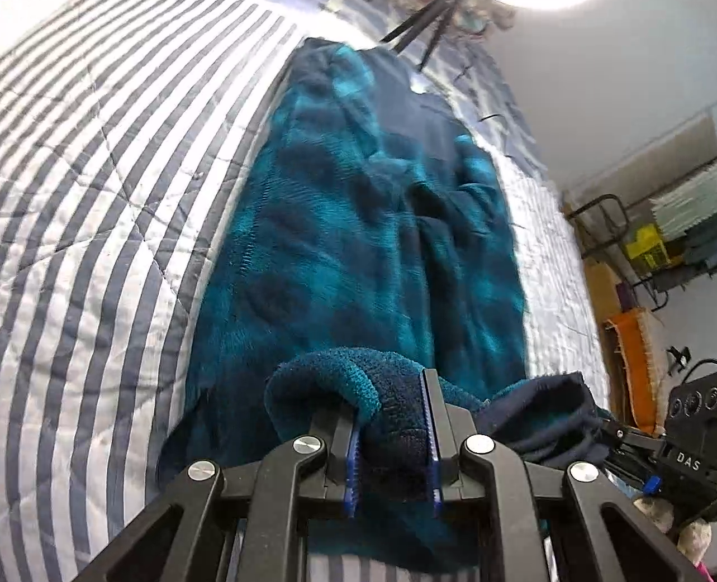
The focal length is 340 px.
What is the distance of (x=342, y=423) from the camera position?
87 millimetres

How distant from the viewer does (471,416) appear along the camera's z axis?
0.087 m

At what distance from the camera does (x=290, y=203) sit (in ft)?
0.673

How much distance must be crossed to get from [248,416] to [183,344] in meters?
0.055

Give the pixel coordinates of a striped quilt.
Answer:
(71,217)

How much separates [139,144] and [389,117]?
0.262m

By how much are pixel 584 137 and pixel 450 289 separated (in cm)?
205.0

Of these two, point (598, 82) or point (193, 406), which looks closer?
point (193, 406)

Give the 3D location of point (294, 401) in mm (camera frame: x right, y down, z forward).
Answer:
(-22, 36, 108)

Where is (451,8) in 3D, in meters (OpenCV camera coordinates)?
(0.146, -0.489, 0.430)

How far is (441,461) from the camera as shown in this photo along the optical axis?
0.071 m

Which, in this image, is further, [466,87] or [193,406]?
[466,87]

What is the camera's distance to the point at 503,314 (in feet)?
0.983

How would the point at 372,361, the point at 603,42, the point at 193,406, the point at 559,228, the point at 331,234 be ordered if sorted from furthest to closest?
the point at 603,42 → the point at 559,228 → the point at 331,234 → the point at 193,406 → the point at 372,361

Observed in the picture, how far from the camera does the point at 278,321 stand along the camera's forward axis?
17.5 cm

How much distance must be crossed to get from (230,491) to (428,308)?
20.8 centimetres

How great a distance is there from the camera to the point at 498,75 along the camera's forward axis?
3.527ft

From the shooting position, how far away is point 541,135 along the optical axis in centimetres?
164.2
